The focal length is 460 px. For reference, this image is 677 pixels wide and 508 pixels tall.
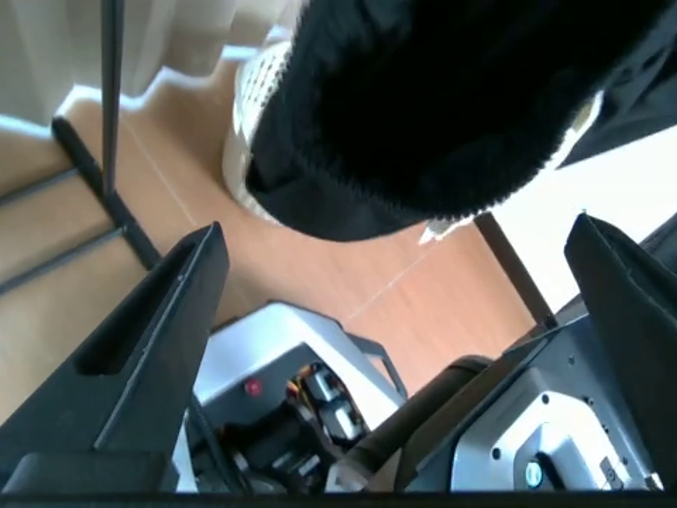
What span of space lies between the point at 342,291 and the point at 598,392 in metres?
1.000

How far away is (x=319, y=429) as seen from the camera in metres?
0.940

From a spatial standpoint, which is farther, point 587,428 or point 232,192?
point 232,192

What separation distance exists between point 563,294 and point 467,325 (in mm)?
346

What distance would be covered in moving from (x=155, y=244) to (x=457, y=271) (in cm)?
95.3

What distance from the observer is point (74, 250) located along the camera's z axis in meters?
1.072

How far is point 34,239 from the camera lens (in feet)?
3.435

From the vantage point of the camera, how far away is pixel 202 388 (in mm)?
861

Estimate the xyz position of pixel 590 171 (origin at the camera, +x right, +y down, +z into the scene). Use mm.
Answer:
(727, -239, 1275)

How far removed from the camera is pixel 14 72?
0.877 metres

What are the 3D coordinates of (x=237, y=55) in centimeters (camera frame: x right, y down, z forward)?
(-29.8, -59.5, 138.9)

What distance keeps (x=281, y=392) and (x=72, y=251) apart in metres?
0.581

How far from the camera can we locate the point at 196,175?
124.7cm

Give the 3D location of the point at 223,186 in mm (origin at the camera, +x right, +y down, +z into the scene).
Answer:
(-308, -184, 1269)

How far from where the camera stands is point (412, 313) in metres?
1.442

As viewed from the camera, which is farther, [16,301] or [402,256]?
[402,256]

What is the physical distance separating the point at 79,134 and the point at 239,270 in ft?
1.620

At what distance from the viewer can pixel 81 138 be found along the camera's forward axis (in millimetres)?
1128

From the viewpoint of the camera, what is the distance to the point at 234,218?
1261mm

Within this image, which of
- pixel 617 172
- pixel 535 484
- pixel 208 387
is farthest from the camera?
pixel 617 172

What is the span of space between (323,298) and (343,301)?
0.063 metres

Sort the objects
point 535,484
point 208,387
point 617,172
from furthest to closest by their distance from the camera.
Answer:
1. point 617,172
2. point 208,387
3. point 535,484

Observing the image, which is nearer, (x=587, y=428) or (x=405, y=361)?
(x=587, y=428)
